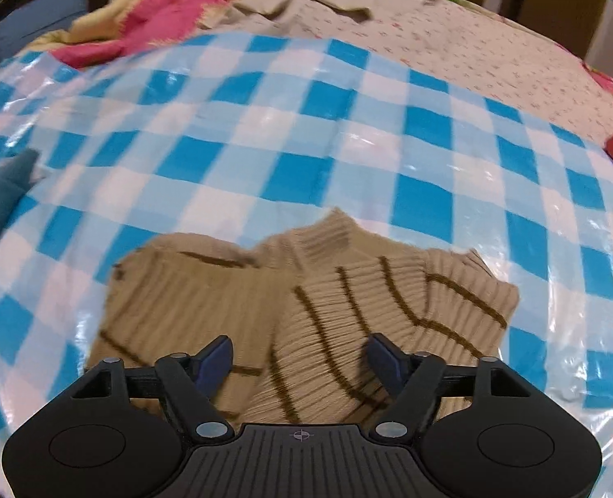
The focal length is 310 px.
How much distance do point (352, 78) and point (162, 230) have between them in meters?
0.270

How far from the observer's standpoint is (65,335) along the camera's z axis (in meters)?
0.183

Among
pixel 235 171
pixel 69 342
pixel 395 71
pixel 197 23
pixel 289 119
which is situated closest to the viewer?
pixel 69 342

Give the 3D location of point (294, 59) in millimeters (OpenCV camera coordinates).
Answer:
(-14, -235, 326)

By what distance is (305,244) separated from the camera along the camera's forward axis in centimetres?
18.8

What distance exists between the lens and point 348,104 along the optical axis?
30.3 centimetres

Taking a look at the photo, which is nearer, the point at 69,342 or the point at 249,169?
the point at 69,342

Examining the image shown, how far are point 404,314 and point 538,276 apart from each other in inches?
6.97

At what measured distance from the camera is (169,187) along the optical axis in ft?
0.834

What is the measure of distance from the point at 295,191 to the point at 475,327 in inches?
6.86

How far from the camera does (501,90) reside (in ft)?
1.228

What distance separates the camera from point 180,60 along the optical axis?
338 mm

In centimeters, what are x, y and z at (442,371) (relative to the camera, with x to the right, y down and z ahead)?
(4.1, 3.6, 8.1)

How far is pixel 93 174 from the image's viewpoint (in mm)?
267

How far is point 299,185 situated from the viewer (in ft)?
0.839

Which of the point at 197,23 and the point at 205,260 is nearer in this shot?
the point at 205,260

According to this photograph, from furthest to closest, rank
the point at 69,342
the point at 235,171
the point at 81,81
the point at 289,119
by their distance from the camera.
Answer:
the point at 81,81 > the point at 289,119 > the point at 235,171 > the point at 69,342

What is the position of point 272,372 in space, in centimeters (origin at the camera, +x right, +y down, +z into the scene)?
(-1.4, 4.9, 11.5)

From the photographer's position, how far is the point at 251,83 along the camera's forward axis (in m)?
0.317

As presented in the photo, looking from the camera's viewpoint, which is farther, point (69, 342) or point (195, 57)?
point (195, 57)

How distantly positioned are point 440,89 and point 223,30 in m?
0.324

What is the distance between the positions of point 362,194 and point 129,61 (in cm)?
43.4

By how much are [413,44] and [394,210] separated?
342mm
